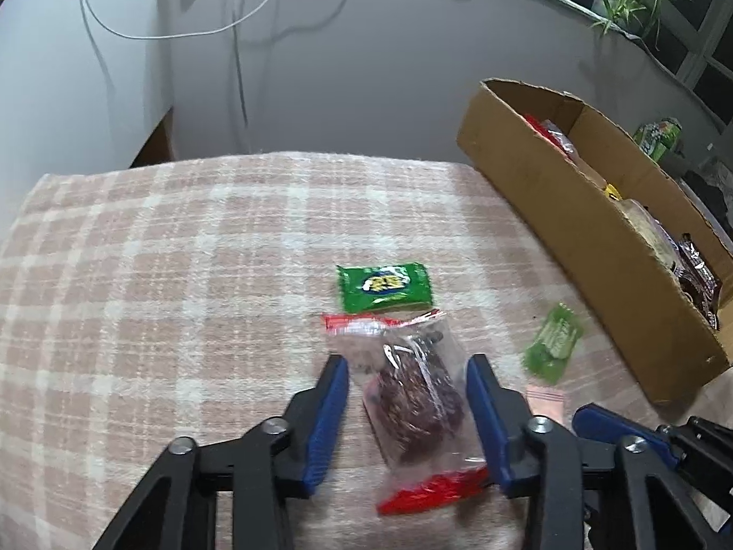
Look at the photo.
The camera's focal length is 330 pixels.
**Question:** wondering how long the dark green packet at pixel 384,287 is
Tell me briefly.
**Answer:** 4.4 cm or so.

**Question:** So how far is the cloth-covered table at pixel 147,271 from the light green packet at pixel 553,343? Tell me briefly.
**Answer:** About 21.2 cm, straight-line.

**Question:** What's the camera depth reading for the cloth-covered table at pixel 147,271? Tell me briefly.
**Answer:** 12.6 cm.

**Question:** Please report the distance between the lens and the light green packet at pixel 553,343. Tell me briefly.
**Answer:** I'd estimate 15.7 cm.

